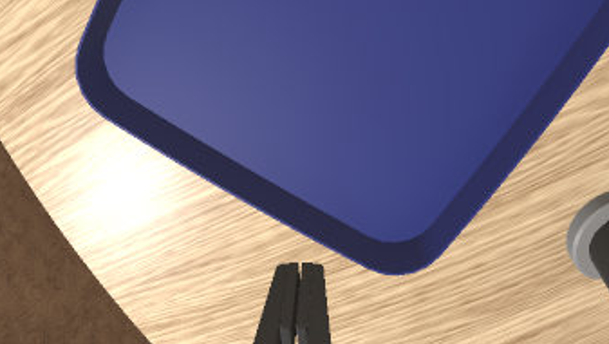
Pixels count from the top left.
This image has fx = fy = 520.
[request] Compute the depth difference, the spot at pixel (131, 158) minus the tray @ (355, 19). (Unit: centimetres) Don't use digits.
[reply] Seven centimetres.
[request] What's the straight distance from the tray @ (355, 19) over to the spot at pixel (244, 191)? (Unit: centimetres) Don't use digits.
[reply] Fifteen centimetres.
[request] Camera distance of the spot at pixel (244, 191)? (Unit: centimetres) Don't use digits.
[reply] Forty centimetres.
